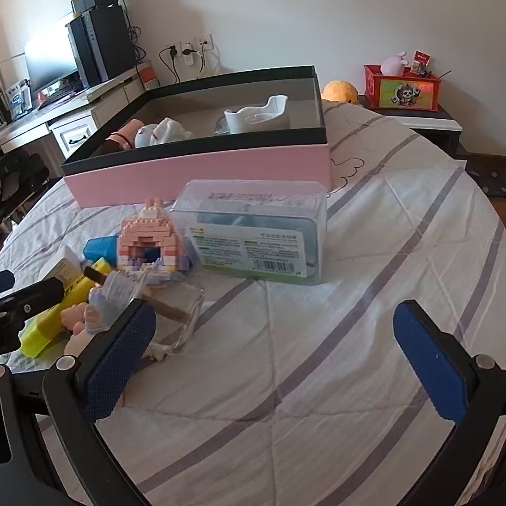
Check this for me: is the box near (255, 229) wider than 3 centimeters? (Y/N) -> Y
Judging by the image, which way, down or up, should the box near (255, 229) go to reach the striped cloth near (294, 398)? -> down
